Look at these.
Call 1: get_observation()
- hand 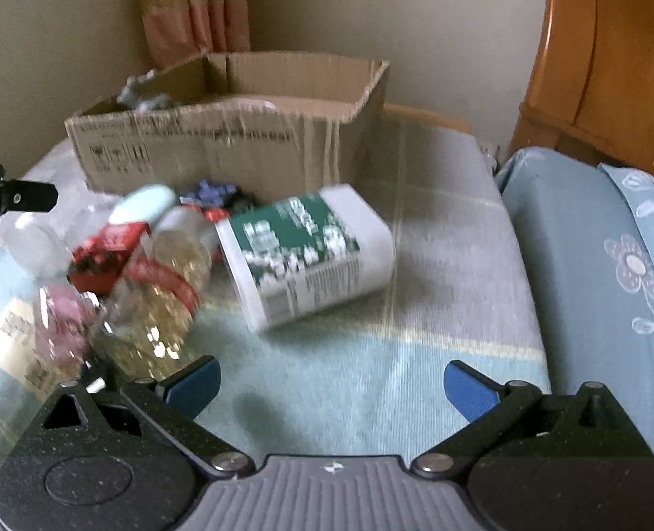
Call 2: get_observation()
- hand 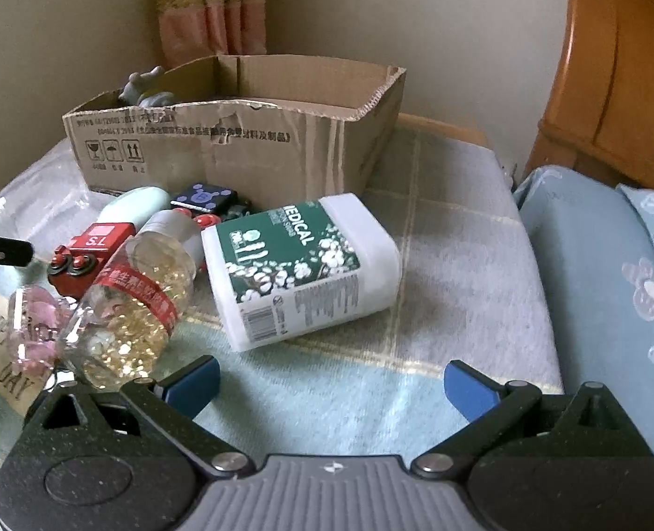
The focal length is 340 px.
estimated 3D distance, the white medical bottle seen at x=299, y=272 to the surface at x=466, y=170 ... 9.9 in
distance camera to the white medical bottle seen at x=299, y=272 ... 5.6 in
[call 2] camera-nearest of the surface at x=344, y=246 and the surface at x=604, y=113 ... the surface at x=344, y=246
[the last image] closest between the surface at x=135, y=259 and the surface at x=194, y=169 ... the surface at x=135, y=259
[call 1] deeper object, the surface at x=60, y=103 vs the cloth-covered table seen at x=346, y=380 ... the surface at x=60, y=103
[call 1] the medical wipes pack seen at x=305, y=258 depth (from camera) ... 6.5 in
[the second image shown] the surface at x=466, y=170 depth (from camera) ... 12.5 in
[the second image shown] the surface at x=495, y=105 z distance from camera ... 30.3 in
